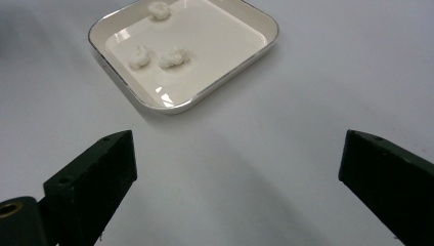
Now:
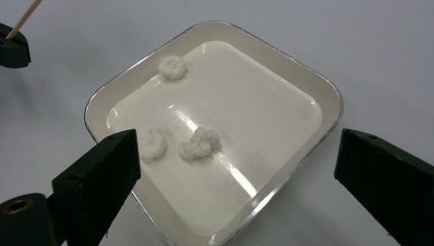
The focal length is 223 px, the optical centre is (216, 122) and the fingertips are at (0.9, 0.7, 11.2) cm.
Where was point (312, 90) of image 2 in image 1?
[261, 27]
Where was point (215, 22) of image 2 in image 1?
out of view
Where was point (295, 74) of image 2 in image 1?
[249, 16]
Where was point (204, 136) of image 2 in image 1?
[177, 50]
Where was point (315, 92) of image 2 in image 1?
[263, 28]
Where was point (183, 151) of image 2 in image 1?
[161, 59]
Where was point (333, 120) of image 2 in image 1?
[270, 41]
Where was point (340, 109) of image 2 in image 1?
[276, 33]
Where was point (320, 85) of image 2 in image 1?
[265, 22]
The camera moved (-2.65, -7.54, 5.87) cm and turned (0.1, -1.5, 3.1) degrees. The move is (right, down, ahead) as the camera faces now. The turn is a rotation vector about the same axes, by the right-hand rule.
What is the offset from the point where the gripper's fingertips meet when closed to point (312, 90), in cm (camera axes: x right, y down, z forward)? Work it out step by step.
In image 1: (261, 27)
Lens distortion: small
Without the rotation = (261, 27) rotated by (-0.1, 1.5, -3.1) degrees = (262, 24)
Disparity in y = 24 - 90 = -66 px
Pixels from centre = 24 - 122 = -98 px
Depth = (focal length * move down - pixels from centre * move ahead) / disparity = (223 * (-7.54) - (-98) * 5.87) / (-66) = (-1681.42 - (-575.26)) / (-66) = -1106.16 / (-66) = 16.8 cm
Right of the camera = (x - centre x) * depth / focal length = (312 - 216) * 16.8 / 223 = 7.2 cm
Down from the camera = (y - centre y) * depth / focal length = (90 - 122) * 16.8 / 223 = -2.4 cm
Offset = (right, down, depth) - fingertips = (7.2, -2.4, 16.8) - (0.9, 0.7, 11.2) = (6.3, -3.1, 5.6) cm
Is that point where the fingertips would close? no
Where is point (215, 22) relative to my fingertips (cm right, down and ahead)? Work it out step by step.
In image 1: out of view, so can't triangulate
Estimated depth: about 20.5 cm
Right of the camera = (x - centre x) * depth / focal length = (215 - 216) * 20.5 / 223 = -0.1 cm
Down from the camera = (y - centre y) * depth / focal length = (22 - 122) * 20.5 / 223 = -9.2 cm
Offset = (right, down, depth) - fingertips = (-0.1, -9.2, 20.5) - (0.9, 0.7, 11.2) = (-1.0, -9.9, 9.3) cm
Is that point where the fingertips would close? no
